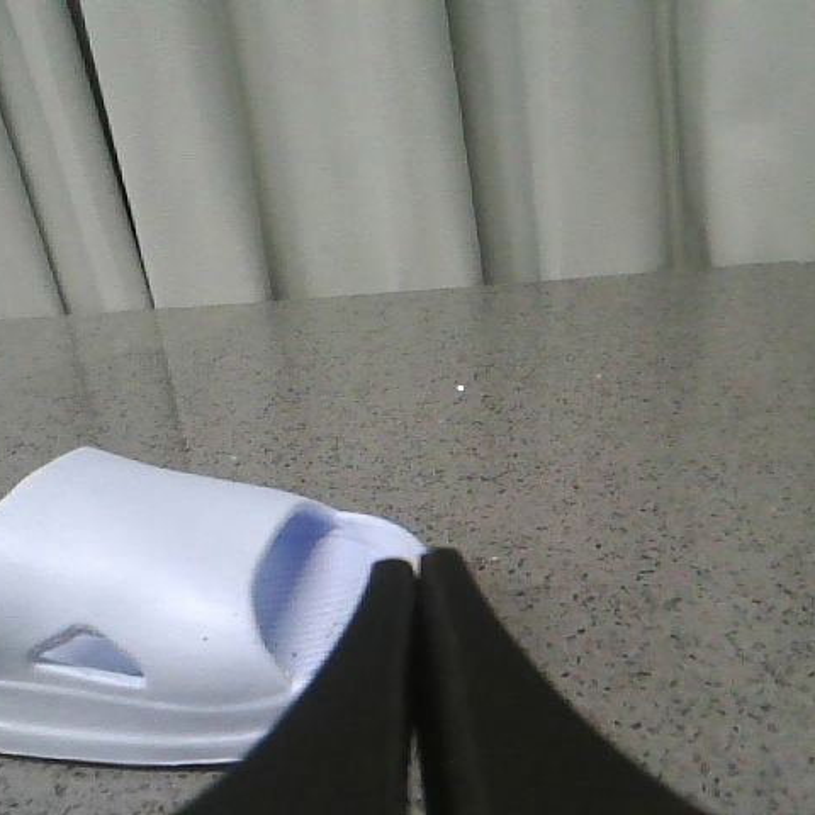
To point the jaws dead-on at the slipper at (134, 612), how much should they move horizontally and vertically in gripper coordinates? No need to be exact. The gripper should go 7 cm left and 6 cm down.
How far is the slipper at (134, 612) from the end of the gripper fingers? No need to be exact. Around 13 cm to the slipper at (134, 612).
